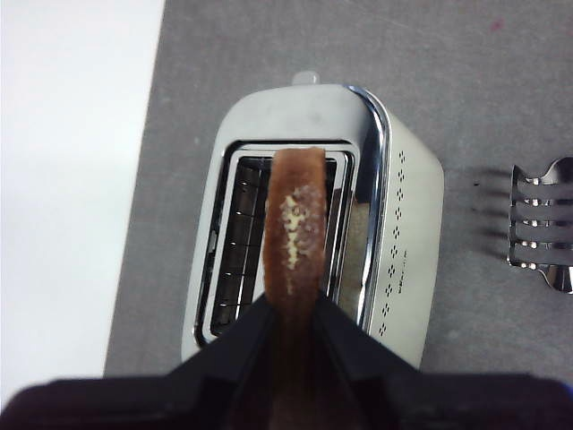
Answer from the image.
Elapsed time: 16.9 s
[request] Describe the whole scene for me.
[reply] A dark gripper at the bottom edge holds a brown, bread-like strip above a toaster with a shiny metal top and a pale side. The toaster sits on a grey surface, with a metal fork-like tool with several tines at the right edge. A bright white area fills the left side.
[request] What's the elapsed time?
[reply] The elapsed time is 16.9 s.
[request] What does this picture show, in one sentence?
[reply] A gripper is holding a brown, bread-like piece over the open slots of a toaster on a grey surface.
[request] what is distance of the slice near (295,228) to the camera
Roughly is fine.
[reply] ~0.11 m
